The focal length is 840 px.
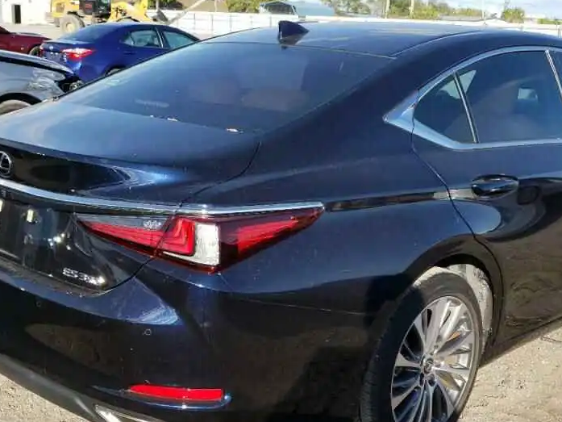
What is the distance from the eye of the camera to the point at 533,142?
143 inches

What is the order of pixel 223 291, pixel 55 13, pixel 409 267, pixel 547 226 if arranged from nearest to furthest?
pixel 223 291, pixel 409 267, pixel 547 226, pixel 55 13

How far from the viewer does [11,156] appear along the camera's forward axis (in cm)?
281

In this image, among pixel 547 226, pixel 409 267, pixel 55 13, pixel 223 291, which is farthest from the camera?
pixel 55 13

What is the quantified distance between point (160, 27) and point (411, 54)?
14235 millimetres

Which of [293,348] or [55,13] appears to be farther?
[55,13]

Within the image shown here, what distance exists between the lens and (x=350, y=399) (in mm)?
2813

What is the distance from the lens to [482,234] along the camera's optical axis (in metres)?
3.19

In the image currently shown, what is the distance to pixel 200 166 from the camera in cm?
257

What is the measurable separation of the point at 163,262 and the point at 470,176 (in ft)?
4.39

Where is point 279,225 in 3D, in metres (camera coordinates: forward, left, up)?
(2.54, 0.00, -0.04)

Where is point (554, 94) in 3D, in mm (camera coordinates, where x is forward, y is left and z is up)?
(3920, -1272, 542)

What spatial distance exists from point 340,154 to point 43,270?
1041mm

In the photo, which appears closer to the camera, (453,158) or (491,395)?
(453,158)

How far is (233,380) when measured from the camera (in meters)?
2.49

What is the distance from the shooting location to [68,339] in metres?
2.60

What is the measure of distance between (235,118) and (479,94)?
111 cm

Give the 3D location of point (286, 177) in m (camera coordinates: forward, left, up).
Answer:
(2.64, -0.02, 0.10)

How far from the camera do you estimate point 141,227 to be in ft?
8.09

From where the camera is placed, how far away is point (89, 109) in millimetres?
3206

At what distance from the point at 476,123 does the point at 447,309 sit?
0.78 metres

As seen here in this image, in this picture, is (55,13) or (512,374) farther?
(55,13)

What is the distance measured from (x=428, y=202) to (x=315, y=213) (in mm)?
557
